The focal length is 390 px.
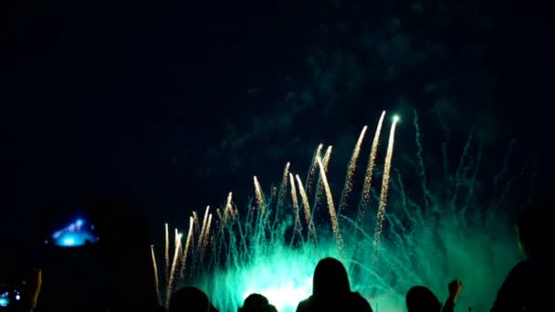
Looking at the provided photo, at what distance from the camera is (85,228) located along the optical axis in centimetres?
562

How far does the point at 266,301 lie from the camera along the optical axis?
4.85 metres

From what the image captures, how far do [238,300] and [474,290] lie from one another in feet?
119

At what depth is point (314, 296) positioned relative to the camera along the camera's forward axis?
317 cm

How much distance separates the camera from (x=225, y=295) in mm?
69688

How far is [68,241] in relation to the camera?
6328 mm

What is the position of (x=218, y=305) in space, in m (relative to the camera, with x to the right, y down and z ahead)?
(-10.59, 26.85, 70.12)

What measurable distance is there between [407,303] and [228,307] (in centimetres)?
7060

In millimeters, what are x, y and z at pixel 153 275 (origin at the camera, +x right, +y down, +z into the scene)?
(-1340, 1290, 4223)

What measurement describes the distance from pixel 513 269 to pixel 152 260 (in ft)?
11.1

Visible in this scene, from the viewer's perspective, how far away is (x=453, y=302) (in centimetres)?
379

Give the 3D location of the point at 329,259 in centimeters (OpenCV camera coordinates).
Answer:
(42, 85, 320)

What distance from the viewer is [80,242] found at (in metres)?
6.03

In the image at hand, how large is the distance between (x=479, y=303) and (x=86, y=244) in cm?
6688

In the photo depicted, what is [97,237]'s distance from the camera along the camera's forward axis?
13.4 feet

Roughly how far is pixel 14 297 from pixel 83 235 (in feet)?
3.96

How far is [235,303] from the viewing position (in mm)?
65625
